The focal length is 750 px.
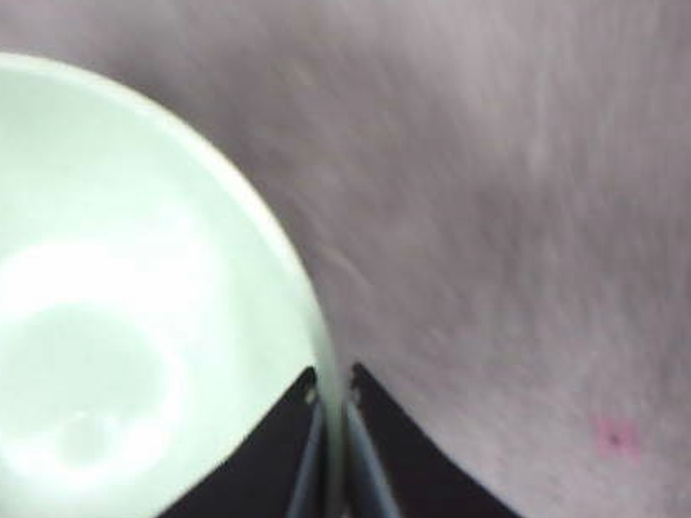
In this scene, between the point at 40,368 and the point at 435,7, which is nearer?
the point at 40,368

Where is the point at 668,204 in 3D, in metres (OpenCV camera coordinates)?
(0.078, -0.013, 0.182)

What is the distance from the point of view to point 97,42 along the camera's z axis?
231 mm

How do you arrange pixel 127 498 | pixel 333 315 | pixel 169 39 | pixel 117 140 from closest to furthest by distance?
pixel 117 140 → pixel 127 498 → pixel 333 315 → pixel 169 39

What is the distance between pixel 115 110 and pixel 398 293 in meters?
0.088

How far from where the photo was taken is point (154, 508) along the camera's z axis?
17.5 cm

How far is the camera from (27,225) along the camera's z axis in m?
0.170

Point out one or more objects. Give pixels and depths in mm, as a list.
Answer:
- bowl [40, 347]: 177 mm

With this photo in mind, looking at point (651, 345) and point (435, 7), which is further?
point (435, 7)

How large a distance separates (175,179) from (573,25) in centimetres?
11.0

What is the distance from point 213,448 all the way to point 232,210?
0.059 metres

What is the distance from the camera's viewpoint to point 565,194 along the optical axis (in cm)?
18.9

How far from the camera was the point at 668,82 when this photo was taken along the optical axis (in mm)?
185

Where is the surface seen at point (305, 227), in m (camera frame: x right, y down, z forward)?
(-0.011, -0.009, 0.206)

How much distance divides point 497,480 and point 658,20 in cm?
12.1

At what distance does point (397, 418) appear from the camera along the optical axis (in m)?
0.109

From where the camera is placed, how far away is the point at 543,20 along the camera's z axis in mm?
195

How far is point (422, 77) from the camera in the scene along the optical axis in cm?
20.2
